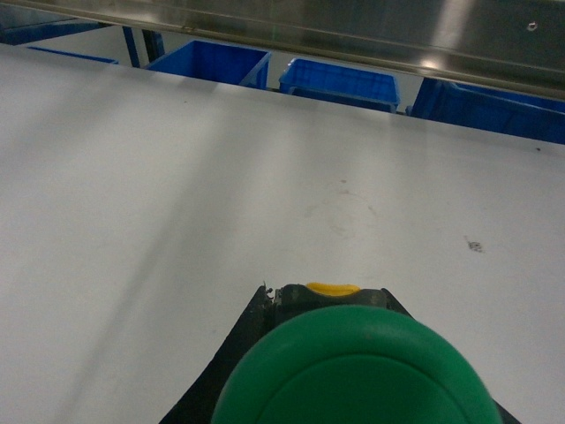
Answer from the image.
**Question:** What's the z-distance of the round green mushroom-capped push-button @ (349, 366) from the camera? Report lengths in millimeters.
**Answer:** It's roughly 62 mm from the lens.

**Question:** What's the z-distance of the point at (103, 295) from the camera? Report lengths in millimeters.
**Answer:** It's roughly 296 mm from the lens.

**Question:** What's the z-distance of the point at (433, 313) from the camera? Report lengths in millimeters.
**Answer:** It's roughly 318 mm from the lens.

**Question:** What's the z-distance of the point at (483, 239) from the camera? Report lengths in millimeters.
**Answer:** It's roughly 387 mm from the lens.

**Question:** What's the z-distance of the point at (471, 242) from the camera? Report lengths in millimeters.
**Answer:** It's roughly 383 mm from the lens.

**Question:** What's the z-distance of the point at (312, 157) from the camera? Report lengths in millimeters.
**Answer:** It's roughly 455 mm from the lens.

